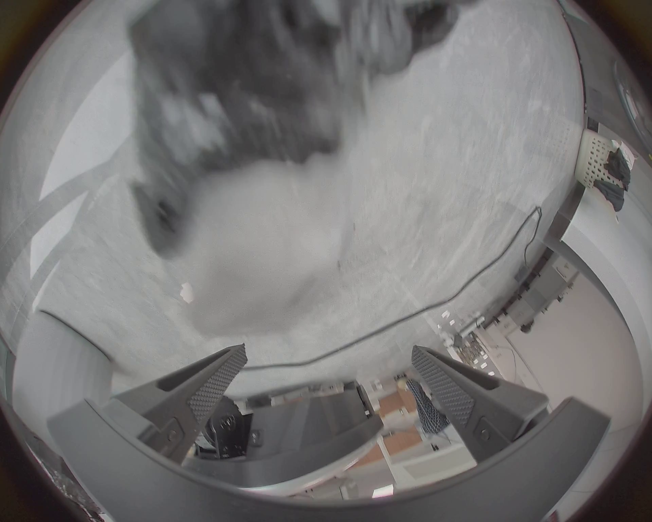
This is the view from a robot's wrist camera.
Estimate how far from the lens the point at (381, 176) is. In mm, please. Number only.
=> 134
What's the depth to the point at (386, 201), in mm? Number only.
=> 151
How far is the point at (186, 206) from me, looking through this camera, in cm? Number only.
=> 10.0
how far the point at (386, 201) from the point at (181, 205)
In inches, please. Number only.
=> 6.5
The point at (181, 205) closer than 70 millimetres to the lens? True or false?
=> false
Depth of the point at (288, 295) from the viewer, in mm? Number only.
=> 188
